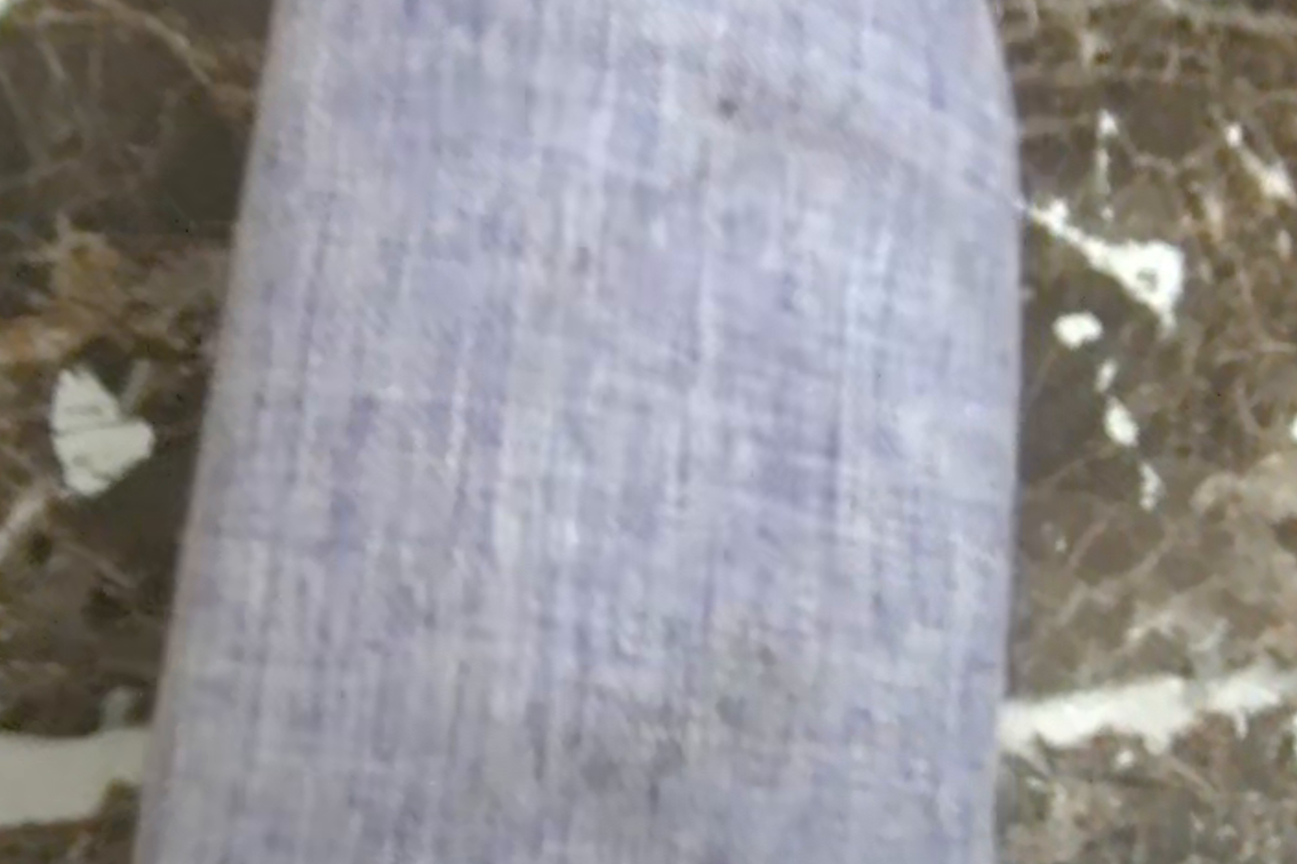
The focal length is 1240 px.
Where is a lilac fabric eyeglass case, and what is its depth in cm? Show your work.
Pixel: (595, 437)
Opposite edges: (160, 692), (991, 824)
Size in pixels = sqrt((991 - 160)^2 + (824 - 692)^2) = 841 px
Physical size ≈ 5.8 cm
Depth = focal length * physical size / size in pixels = 1240 * 5.8 / 841 = 8.6 cm
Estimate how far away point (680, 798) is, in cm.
7.9
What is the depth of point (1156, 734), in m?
0.126
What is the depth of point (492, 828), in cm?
7.6
